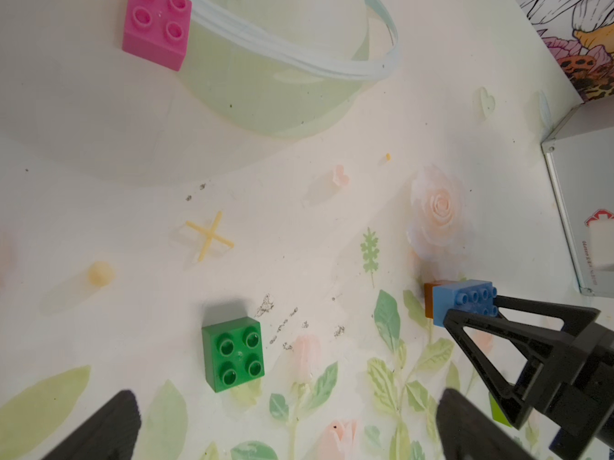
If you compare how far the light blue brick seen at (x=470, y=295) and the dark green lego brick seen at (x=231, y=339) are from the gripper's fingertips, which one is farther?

The light blue brick

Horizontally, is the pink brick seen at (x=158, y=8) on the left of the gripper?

Yes

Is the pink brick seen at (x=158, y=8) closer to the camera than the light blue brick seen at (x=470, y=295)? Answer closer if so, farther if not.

Closer

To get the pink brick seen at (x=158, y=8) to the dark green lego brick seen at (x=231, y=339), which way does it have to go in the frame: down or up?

Down

